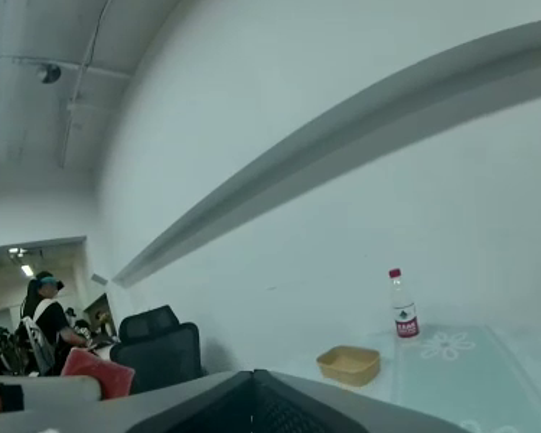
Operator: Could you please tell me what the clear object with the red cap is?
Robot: It is a plastic bottle with a red label.
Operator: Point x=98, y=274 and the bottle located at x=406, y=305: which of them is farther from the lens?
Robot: point x=98, y=274
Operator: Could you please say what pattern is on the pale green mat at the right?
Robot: The mat has a white flower pattern on it.
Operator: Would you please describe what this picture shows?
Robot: A wide-angle indoor view shows a bottle and a tan container on a surface beside a white wall, with dark office chairs and people in the background at the left.
